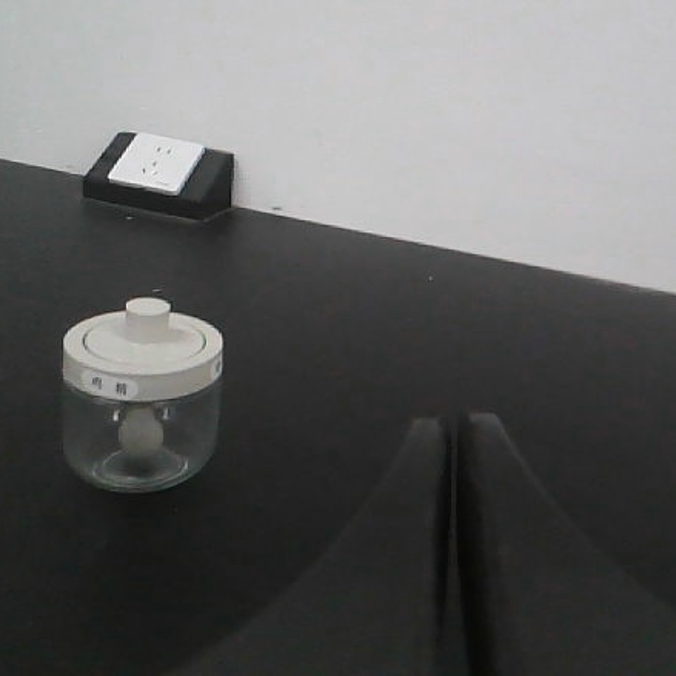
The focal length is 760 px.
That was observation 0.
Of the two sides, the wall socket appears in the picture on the left.
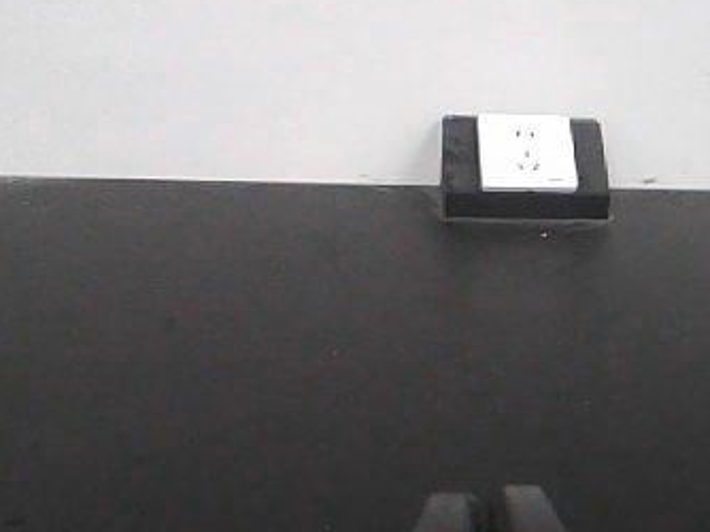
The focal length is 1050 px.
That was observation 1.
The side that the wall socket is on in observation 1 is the right.
